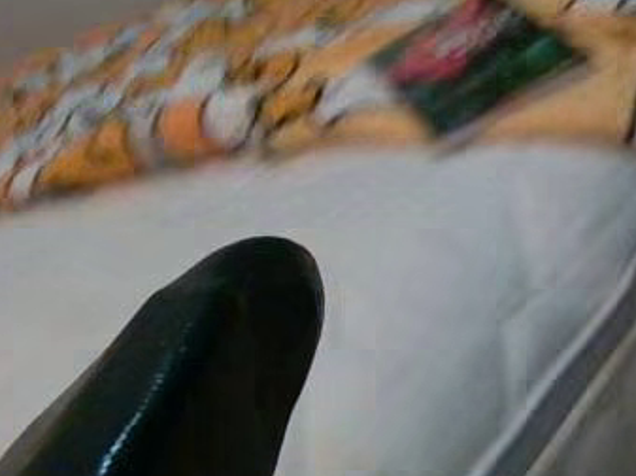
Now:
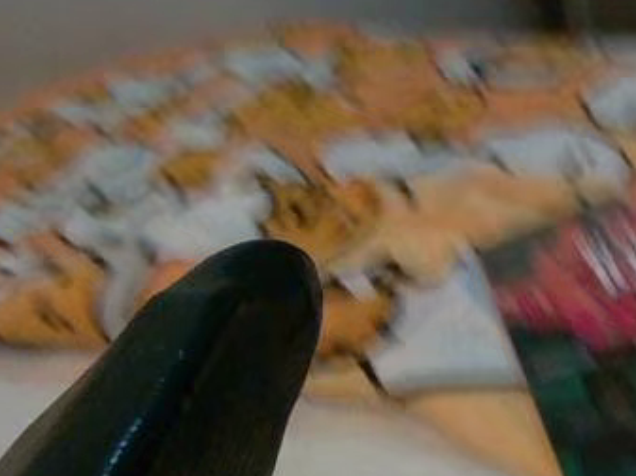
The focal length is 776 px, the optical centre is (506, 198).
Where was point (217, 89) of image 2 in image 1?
[158, 36]
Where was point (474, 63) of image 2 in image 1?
out of view
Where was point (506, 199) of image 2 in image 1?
[385, 35]
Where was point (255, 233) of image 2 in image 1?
[219, 85]
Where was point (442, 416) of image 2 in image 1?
[356, 130]
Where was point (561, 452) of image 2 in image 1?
[422, 122]
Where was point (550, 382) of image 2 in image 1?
[414, 98]
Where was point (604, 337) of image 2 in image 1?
[443, 73]
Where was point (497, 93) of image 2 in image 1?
out of view
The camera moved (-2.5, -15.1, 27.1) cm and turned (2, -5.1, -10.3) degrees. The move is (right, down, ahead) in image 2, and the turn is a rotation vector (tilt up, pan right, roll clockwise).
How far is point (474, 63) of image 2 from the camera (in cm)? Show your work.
Match in image 1: out of view, so can't triangulate
Depth ≈ 84.5 cm
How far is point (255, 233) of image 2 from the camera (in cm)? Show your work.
Match in image 1: (219, 85)
Lens distortion: small
With the camera's turn undone = (219, 85) rotated by (-2, 5.1, 10.3) degrees = (318, 73)
Parallax in y = 73 - 233 = -160 px
Pixels from centre = 73 - 198 = -125 px
Depth = (focal length × move down - pixels from centre × move ahead) / parallax = (776 × (-15.1) - (-125) × 27.1) / (-160) = (-11717.6 - (-3387.5)) / (-160) = -8330.1 / (-160) = 52.1 cm
